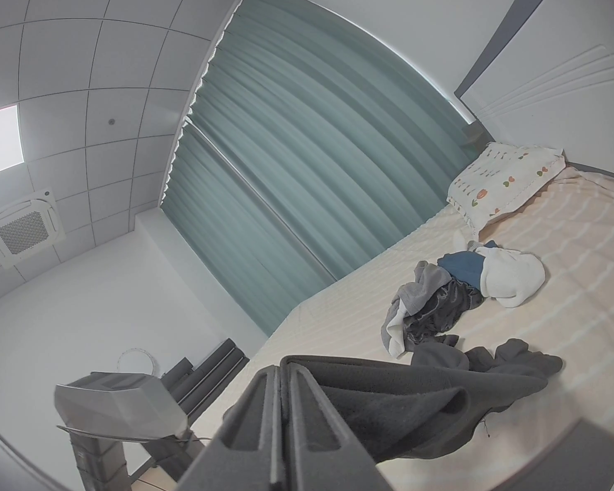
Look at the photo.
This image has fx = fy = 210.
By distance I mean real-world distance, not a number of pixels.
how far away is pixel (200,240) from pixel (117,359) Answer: 2050 millimetres.
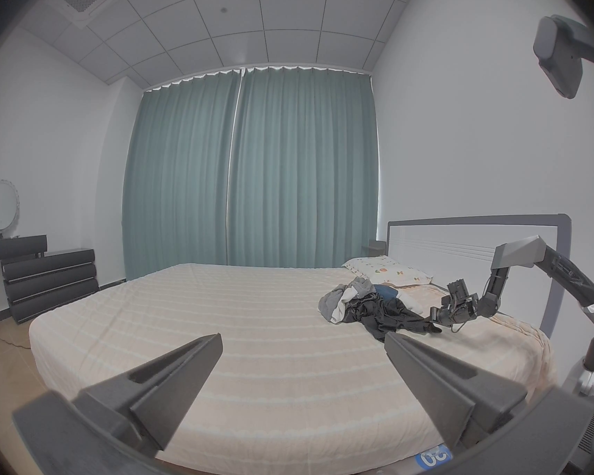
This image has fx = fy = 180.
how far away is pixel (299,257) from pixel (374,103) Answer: 2173 millimetres.
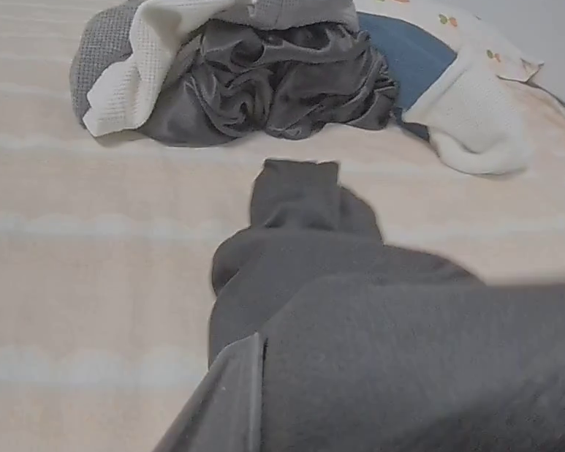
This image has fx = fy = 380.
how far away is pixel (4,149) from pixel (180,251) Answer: 140 millimetres.
